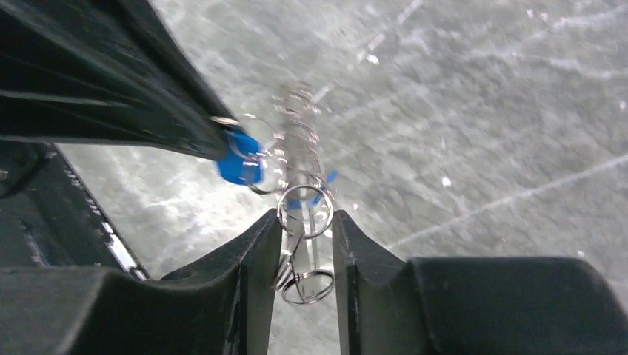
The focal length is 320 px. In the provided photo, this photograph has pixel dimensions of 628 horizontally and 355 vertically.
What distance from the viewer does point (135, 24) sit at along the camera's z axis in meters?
0.093

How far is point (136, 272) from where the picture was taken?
0.264 metres

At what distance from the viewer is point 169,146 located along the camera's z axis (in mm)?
125

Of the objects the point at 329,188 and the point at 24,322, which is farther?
the point at 329,188

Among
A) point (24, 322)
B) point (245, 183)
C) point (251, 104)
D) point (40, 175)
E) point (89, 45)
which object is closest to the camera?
point (24, 322)

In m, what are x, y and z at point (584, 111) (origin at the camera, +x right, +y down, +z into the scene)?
(0.188, -0.046, 0.225)

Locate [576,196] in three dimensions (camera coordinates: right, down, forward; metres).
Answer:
(0.177, 0.014, 0.219)

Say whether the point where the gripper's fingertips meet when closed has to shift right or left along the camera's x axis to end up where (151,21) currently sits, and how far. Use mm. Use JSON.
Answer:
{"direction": "left", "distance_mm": 46}

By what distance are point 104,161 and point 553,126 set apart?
0.365 metres

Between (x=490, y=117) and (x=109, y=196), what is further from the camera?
(x=109, y=196)

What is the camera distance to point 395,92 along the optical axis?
0.819 feet

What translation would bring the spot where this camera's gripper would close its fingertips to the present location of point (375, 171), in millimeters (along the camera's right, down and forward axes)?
(48, -22, 94)

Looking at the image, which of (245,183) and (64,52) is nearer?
(64,52)

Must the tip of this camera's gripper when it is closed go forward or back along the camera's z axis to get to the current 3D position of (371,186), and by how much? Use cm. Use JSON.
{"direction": "forward", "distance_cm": 9.3}

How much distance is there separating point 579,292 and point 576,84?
0.869ft

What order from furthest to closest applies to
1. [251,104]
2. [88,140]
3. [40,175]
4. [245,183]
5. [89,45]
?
[40,175]
[251,104]
[245,183]
[88,140]
[89,45]

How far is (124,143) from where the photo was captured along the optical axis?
120mm

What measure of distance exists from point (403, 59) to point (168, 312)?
0.825 feet

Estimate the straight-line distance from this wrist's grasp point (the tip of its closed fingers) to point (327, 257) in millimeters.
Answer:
101

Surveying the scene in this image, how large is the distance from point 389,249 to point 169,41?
0.191 metres

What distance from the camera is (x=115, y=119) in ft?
0.379

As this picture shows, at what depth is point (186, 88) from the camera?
0.361ft

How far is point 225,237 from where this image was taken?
0.256 m

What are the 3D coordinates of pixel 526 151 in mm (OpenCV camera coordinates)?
(148, -17, 228)

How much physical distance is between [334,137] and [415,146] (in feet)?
0.204

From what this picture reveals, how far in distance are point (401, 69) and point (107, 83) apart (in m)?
0.208

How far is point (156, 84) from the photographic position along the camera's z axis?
0.321 ft
